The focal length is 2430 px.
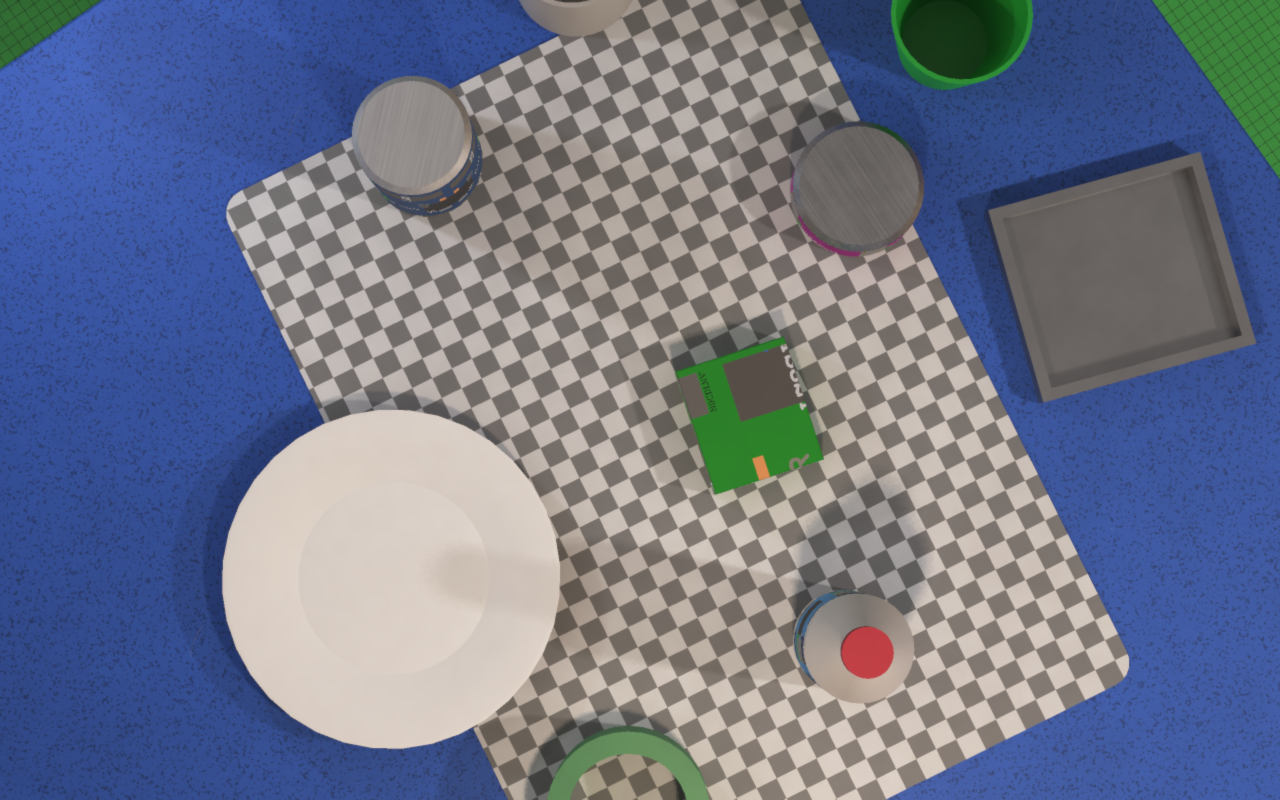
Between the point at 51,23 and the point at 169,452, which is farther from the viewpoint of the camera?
the point at 51,23

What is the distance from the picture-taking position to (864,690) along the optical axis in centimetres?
144.6

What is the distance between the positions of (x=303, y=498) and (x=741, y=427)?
0.288 meters

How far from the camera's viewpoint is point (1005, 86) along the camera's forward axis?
1.608m

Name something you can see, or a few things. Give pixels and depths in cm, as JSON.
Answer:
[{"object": "bottle", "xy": [853, 645], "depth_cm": 141.0}, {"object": "box", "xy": [749, 415], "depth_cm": 156.5}]

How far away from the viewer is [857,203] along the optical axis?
156.7 centimetres

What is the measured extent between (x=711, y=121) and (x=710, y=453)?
0.728ft

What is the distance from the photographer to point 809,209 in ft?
5.139

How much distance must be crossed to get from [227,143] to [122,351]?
0.503ft

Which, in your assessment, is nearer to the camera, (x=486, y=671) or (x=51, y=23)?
(x=486, y=671)

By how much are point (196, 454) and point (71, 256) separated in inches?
6.10

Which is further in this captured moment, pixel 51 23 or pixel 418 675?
pixel 51 23

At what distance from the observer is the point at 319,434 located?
1.573 meters

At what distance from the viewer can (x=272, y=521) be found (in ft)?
5.175

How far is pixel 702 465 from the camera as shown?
62.68 inches

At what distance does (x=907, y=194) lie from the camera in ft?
5.141

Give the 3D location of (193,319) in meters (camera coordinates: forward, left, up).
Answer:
(1.600, 0.294, 0.053)

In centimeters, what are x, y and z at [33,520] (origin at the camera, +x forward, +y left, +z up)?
(159.2, 39.7, -7.9)
